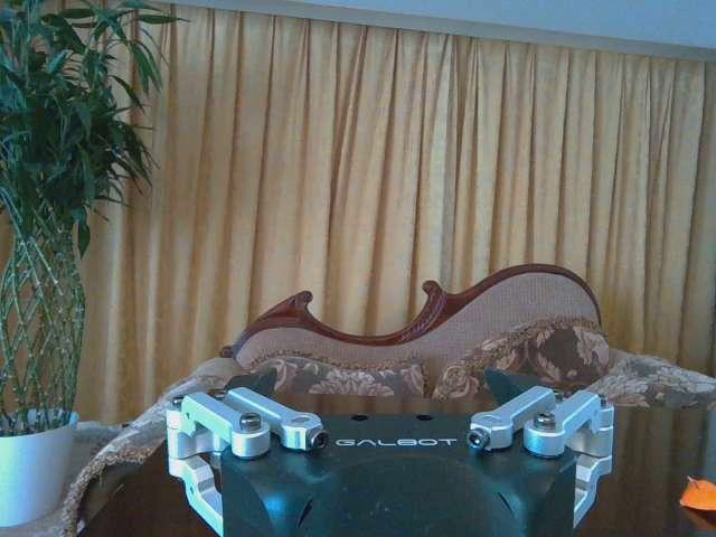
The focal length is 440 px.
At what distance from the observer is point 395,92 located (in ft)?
8.090

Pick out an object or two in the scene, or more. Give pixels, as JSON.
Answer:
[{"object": "scrap", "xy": [699, 492]}]

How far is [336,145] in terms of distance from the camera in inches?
95.62

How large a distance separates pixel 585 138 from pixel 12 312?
2958 mm

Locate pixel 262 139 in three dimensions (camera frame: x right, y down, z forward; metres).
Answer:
(-0.532, -0.735, 2.400)

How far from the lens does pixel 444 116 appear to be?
8.052ft

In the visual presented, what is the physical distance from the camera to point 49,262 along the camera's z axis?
1674 mm

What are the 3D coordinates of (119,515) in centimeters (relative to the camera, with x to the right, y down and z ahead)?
(-20.9, 20.9, 37.9)

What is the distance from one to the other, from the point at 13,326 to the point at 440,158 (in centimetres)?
212.4

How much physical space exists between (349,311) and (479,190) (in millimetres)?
1011

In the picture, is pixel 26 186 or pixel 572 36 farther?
pixel 572 36

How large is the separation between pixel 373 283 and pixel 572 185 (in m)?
1.306

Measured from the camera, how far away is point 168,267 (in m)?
2.363

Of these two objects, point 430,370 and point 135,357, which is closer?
point 430,370

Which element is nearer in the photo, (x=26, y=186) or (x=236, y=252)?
(x=26, y=186)

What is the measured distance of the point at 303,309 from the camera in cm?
191.9

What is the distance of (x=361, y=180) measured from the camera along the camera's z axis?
2.467 meters

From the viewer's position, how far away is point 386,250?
8.148ft
